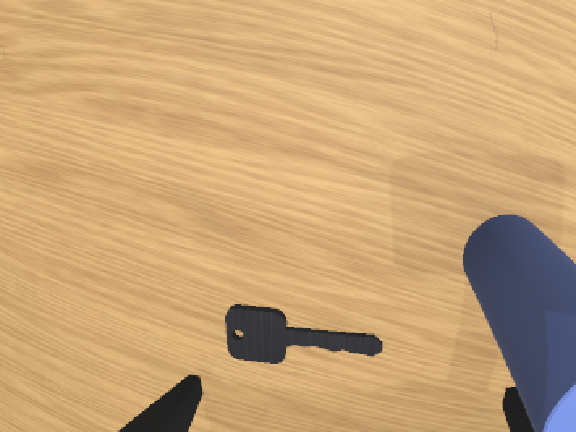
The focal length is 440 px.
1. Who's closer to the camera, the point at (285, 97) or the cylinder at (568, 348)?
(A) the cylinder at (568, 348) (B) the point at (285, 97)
(A)
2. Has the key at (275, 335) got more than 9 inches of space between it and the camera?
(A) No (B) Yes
(A)
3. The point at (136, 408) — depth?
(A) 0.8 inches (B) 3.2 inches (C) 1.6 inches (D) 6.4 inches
(D)
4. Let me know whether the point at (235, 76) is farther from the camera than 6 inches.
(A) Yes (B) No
(B)
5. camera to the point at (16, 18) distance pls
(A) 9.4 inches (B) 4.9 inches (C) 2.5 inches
(B)
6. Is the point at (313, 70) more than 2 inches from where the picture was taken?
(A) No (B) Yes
(B)
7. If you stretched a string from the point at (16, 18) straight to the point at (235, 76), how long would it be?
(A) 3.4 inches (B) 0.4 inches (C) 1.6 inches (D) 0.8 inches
(A)
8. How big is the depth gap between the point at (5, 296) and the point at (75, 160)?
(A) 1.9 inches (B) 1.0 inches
(B)
